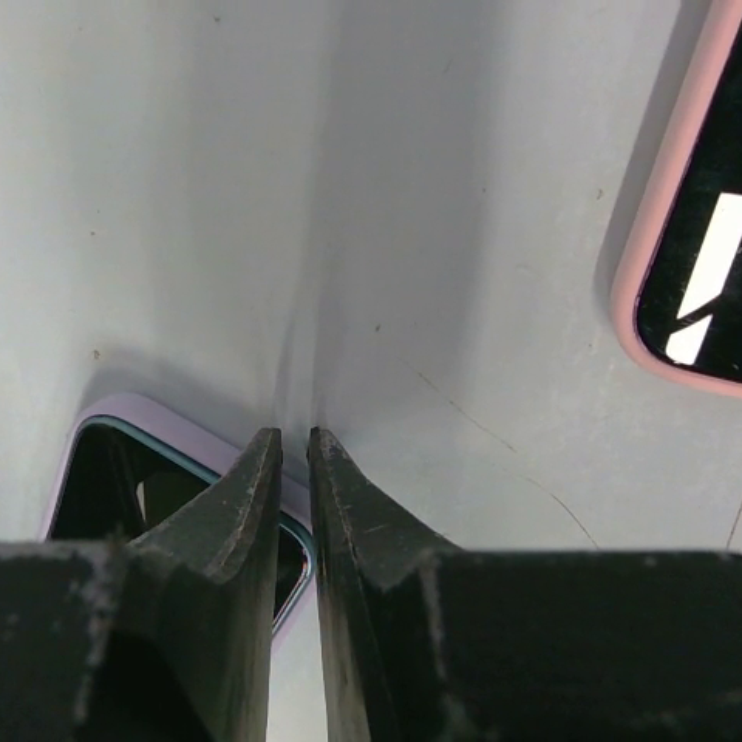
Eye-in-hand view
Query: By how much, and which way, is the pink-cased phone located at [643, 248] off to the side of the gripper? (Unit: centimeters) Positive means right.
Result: +6.3
